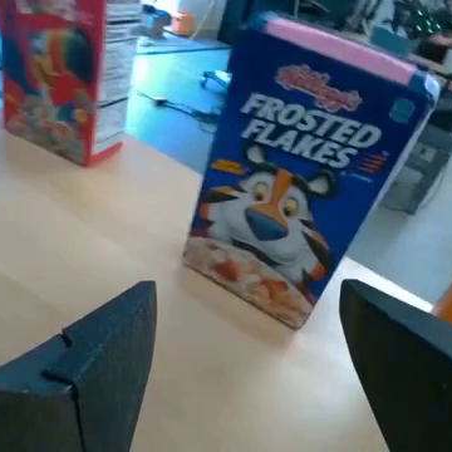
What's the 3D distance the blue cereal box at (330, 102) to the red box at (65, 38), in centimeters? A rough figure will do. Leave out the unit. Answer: 16
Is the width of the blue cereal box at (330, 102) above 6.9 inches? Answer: no
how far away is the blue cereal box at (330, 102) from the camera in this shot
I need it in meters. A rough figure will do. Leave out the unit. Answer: 0.15
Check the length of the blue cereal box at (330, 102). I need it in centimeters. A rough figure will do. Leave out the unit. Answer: 12
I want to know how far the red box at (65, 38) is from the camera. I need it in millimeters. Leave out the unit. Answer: 230
